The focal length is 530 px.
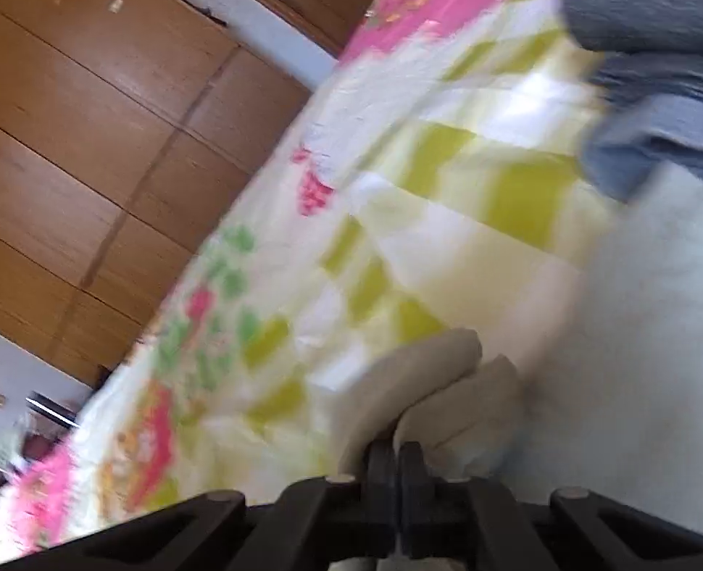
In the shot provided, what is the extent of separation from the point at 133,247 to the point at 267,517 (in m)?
2.344

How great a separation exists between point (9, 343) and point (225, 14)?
6.294ft

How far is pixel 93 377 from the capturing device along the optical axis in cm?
236.1

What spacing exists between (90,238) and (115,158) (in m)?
0.368

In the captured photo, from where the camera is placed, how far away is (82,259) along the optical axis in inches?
85.79

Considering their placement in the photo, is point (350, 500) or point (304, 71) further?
point (304, 71)

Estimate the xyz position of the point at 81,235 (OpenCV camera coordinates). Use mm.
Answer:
(-1177, -233, 2142)

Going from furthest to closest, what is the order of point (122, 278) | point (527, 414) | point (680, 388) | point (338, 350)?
1. point (122, 278)
2. point (338, 350)
3. point (527, 414)
4. point (680, 388)

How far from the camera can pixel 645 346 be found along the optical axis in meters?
0.169

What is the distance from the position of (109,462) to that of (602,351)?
0.905 metres

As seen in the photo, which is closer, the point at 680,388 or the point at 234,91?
the point at 680,388

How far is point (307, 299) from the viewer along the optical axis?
47.6 centimetres

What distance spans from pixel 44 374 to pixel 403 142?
2400 mm

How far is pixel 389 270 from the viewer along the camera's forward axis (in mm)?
305

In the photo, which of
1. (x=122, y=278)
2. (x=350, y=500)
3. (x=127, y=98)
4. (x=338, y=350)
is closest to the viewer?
(x=350, y=500)

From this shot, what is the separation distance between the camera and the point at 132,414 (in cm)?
88.5

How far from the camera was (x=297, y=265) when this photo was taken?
0.546 meters

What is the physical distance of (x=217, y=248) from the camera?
100.6cm

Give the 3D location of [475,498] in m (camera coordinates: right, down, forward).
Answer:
(0.022, 0.037, 0.088)

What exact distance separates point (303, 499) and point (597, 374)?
0.437ft

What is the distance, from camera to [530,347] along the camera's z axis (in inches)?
8.41

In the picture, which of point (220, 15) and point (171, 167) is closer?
point (171, 167)

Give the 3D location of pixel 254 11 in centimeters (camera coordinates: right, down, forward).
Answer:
(-51.0, -139.4, 247.2)
